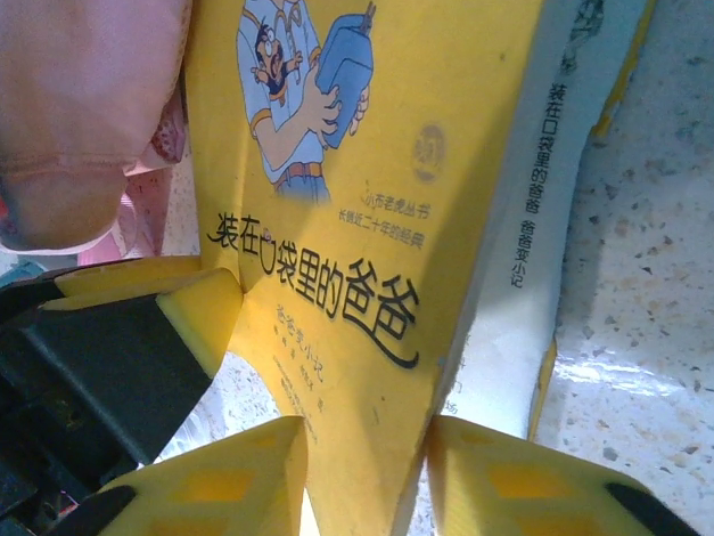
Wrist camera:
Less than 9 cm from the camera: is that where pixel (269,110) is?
nope
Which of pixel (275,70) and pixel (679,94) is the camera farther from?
pixel (275,70)
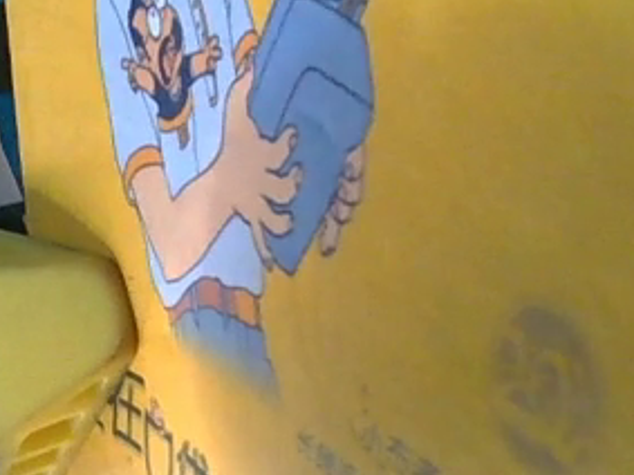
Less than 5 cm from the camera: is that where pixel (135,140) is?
nope
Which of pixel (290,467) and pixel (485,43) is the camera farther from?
pixel (290,467)
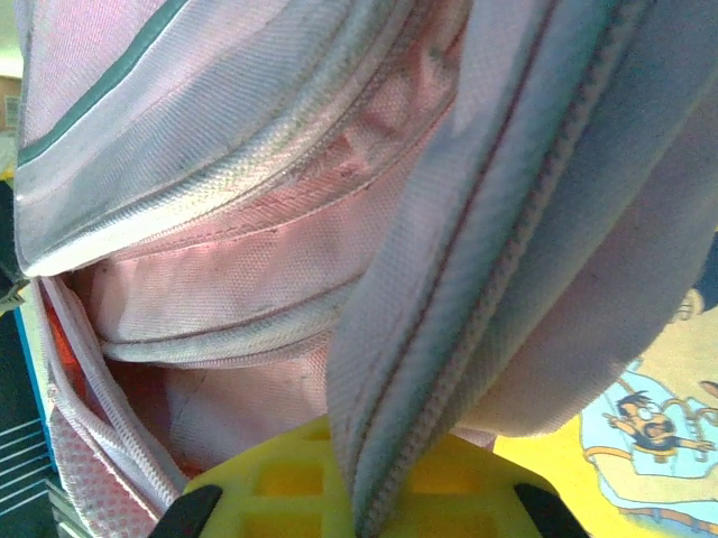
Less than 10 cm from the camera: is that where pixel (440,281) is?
yep
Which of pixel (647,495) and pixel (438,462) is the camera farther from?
pixel (647,495)
